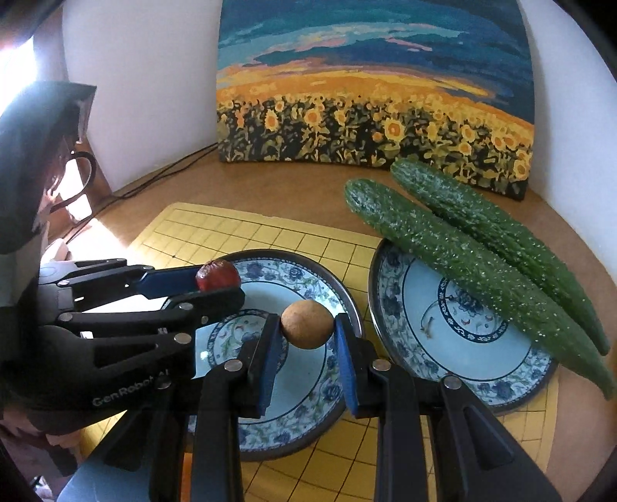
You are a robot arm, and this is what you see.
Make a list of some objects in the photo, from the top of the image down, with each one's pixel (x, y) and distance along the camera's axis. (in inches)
- blue floral plate: [430, 326]; 5.4 in
- blue floral plate: [307, 399]; 4.6 in

